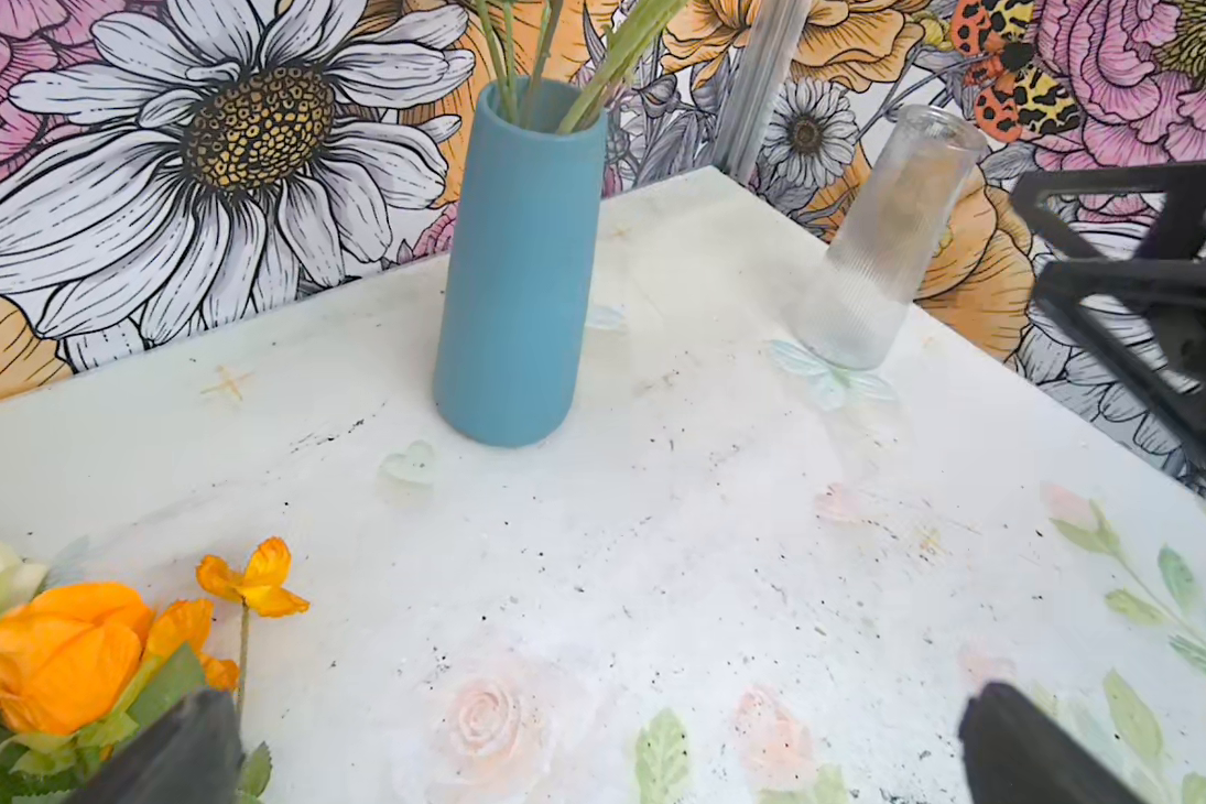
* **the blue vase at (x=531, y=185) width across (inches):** 3
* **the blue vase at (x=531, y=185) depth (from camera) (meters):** 0.39
